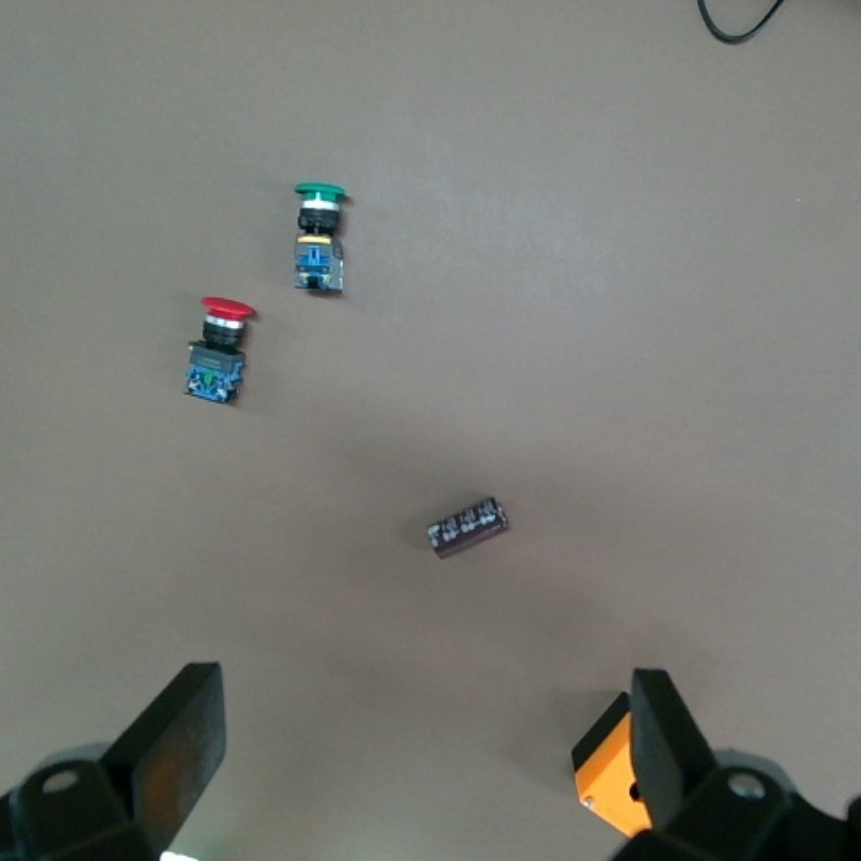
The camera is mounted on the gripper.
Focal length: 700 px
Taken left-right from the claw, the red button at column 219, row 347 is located 7.4 inches left.
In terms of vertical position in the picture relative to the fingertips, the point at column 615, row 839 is further down.
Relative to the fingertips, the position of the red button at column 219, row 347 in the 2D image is higher.
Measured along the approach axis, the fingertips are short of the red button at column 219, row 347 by 15.4 inches.
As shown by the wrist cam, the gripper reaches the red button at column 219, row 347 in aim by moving up.
